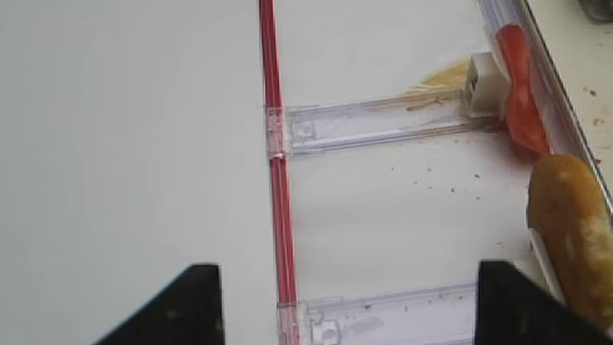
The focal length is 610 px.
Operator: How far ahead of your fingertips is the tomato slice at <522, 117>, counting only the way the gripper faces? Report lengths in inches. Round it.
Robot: Around 9 inches.
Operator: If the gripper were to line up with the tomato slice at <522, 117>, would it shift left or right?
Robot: Right.
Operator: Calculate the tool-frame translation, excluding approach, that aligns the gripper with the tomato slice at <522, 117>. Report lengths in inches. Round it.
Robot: 4 inches to the right, then 1 inch down.
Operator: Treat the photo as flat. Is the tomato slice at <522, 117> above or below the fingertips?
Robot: The tomato slice at <522, 117> appears above the fingertips in the photo.
